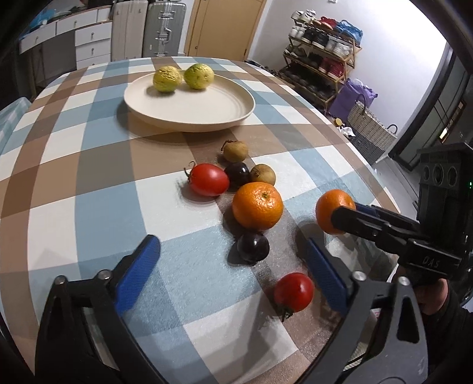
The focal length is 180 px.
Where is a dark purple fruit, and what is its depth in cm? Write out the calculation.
Position in the image: (252, 245)
Opposite edges: (236, 247), (269, 247)
Span in the image = 269 − 236 = 33 px
Physical span ≈ 2.4 cm
Distance from the camera = focal length × physical span / span in the image = 180 × 2.4 / 33 = 13.1 cm
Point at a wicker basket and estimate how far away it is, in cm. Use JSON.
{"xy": [372, 139], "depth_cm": 83.3}
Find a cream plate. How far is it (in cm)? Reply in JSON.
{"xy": [222, 105], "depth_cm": 27.2}
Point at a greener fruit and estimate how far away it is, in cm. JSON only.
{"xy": [199, 75], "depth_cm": 26.0}
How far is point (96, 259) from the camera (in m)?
0.10
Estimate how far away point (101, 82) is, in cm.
26.1
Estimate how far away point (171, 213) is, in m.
0.14
